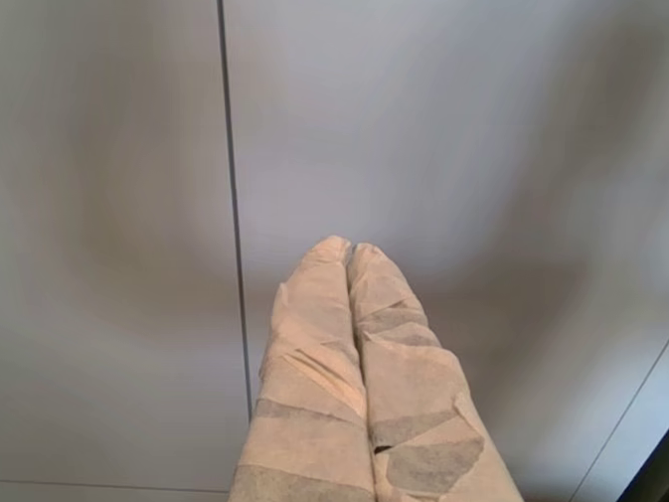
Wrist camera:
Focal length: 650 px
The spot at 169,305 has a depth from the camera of 67.0 centimetres.
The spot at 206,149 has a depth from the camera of 54.8 centimetres.
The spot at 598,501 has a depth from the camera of 94.1 centimetres.
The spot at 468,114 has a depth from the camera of 53.2 centimetres.
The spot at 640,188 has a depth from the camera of 58.1 centimetres.
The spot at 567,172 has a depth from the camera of 56.9 centimetres.
